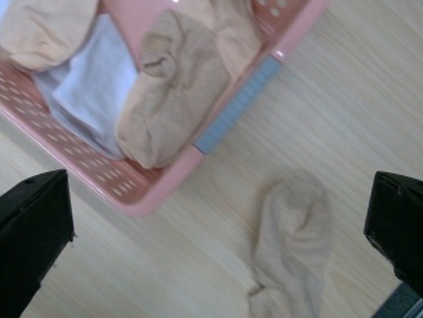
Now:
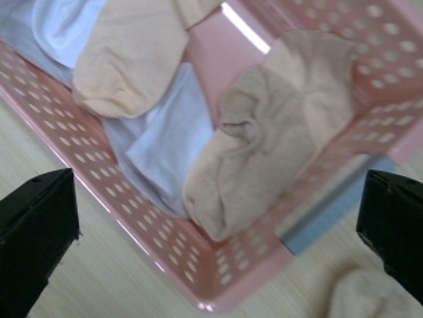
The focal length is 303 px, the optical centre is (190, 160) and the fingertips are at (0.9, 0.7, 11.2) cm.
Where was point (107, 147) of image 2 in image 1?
[39, 100]
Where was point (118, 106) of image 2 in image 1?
[42, 57]
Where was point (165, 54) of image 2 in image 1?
[81, 5]
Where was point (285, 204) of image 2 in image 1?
[204, 125]
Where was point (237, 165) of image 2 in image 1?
[159, 98]
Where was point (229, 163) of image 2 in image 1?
[151, 96]
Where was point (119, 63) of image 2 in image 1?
[40, 17]
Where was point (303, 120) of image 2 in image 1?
[216, 53]
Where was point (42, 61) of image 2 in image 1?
out of view
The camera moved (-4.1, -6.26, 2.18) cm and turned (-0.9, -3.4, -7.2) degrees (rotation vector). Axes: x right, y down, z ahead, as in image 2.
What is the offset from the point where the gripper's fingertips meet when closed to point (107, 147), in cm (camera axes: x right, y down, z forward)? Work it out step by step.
In image 1: (39, 100)
Lens distortion: small
With the camera's turn undone = (39, 100) rotated by (0.9, 3.4, 7.2) degrees = (69, 80)
Shift in y = 80 − 147 = -67 px
Pixels from centre = 80 − 160 = -80 px
Depth = (focal length × move down − pixels from centre × move ahead) ÷ shift = (303 × (-6.26) − (-80) × 2.18) ÷ (-67) = (-1896.78 − (-174.4)) ÷ (-67) = -1722.38 ÷ (-67) = 25.7 cm
Right of the camera = (x − centre x) × depth ÷ focal length = (107 − 190) × 25.7 ÷ 303 = -7.0 cm
Down from the camera = (y − centre y) × depth ÷ focal length = (147 − 160) × 25.7 ÷ 303 = -1.1 cm
Offset = (right, down, depth) − fingertips = (-7.0, -1.1, 25.7) − (0.9, 0.7, 11.2) = (-7.9, -1.8, 14.5) cm
Between the fingers? no
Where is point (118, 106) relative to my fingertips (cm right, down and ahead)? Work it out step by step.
In image 1: (42, 57)
Lens distortion: small
With the camera's turn undone = (42, 57) rotated by (0.9, 3.4, 7.2) degrees = (77, 38)
Shift in y = 38 − 106 = -68 px
Pixels from centre = 38 − 160 = -122 px
Depth = (focal length × move down − pixels from centre × move ahead) ÷ shift = (303 × (-6.26) − (-122) × 2.18) ÷ (-68) = (-1896.78 − (-265.96)) ÷ (-68) = -1630.82 ÷ (-68) = 24.0 cm
Right of the camera = (x − centre x) × depth ÷ focal length = (118 − 190) × 24.0 ÷ 303 = -5.7 cm
Down from the camera = (y − centre y) × depth ÷ focal length = (106 − 160) × 24.0 ÷ 303 = -4.3 cm
Offset = (right, down, depth) − fingertips = (-5.7, -4.3, 24.0) − (0.9, 0.7, 11.2) = (-6.6, -5.0, 12.8) cm
Between the fingers? no
